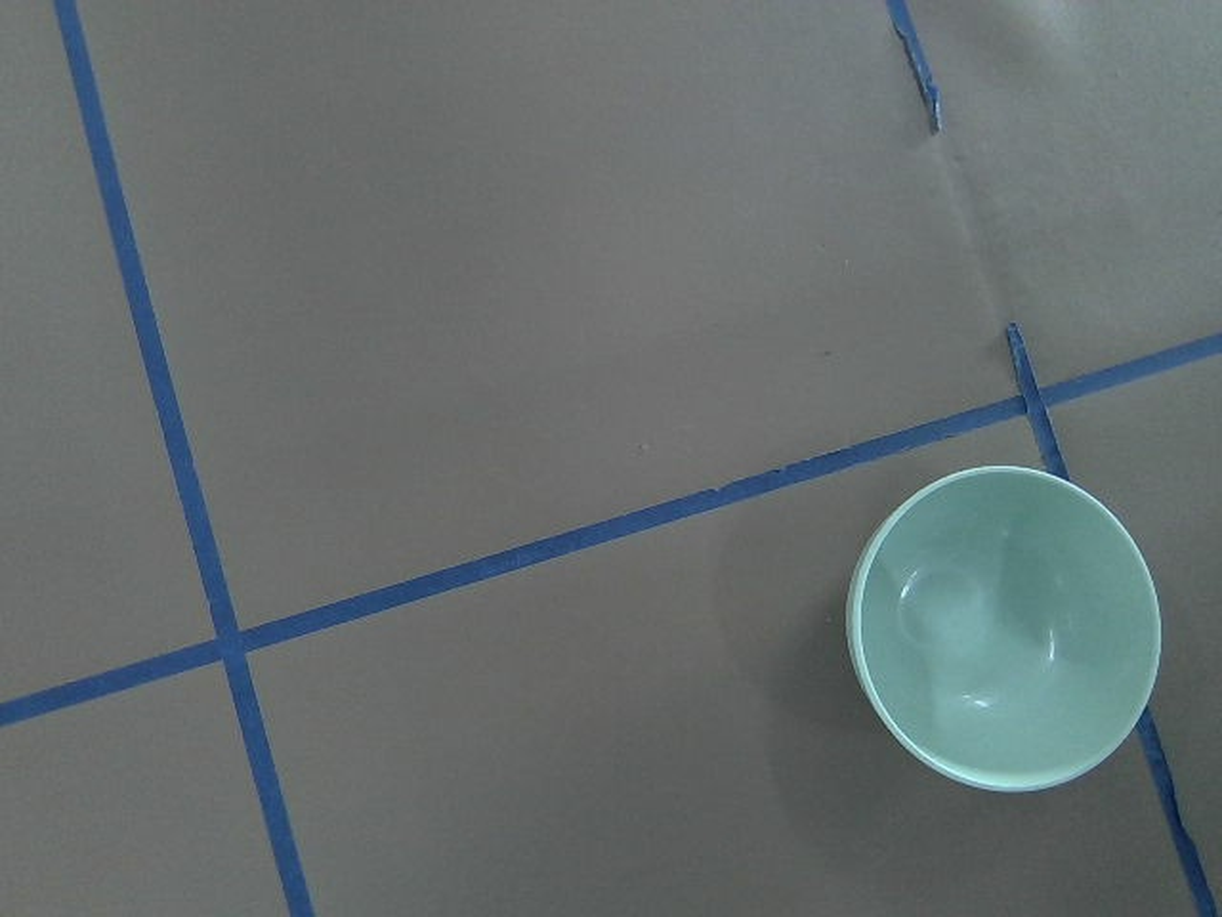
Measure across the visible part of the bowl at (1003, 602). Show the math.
Physical size ~ 13.5 cm
Opposite edges: (898, 737), (1115, 520)
Size in the image = sqrt((1115 - 898)**2 + (737 - 520)**2) = 307 px
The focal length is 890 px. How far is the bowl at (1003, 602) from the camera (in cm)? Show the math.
Distance = focal length * physical size / size in the image = 890 * 13.5 / 307 = 39.1 cm
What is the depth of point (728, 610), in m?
0.422
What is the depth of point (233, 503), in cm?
40.9
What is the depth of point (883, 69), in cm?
45.7
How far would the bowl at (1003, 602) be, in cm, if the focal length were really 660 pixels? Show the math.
Distance = focal length * physical size / size in the image = 660 * 13.5 / 307 = 29.0 cm
